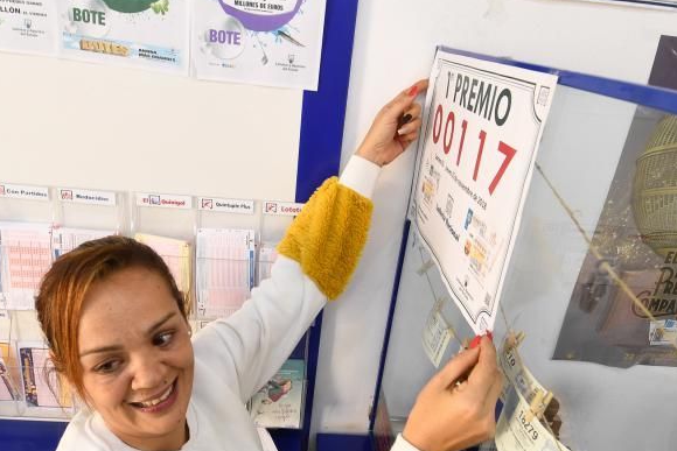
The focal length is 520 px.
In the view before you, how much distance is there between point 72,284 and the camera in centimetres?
70

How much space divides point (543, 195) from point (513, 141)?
4.5 inches

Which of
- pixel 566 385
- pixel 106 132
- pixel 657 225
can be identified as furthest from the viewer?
pixel 106 132

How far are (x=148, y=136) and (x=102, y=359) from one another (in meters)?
0.49

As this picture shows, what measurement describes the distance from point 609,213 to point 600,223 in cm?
2

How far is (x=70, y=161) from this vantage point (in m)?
1.03

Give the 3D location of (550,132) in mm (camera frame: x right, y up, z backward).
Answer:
(238, 104, -593)

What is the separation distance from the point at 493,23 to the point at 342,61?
0.28 meters

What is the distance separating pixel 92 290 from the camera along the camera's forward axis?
2.29ft

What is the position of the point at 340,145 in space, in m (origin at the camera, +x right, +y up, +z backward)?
(0.00, 0.16, -1.03)

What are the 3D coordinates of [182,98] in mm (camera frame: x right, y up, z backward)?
(-297, 242, -992)

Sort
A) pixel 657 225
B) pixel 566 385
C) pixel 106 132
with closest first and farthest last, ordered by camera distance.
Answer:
pixel 657 225, pixel 566 385, pixel 106 132

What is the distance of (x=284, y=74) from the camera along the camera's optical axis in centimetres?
98

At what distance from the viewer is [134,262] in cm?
75

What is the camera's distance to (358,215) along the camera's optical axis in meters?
1.01

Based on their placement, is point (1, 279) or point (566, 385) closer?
point (566, 385)

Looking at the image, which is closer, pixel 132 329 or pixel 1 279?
pixel 132 329

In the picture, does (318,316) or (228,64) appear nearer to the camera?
(228,64)

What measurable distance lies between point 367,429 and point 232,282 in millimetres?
557

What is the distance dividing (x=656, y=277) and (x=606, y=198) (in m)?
0.13

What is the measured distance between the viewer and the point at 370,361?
1.24 metres

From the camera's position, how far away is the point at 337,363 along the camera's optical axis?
124 centimetres

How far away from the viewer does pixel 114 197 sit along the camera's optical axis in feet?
3.46
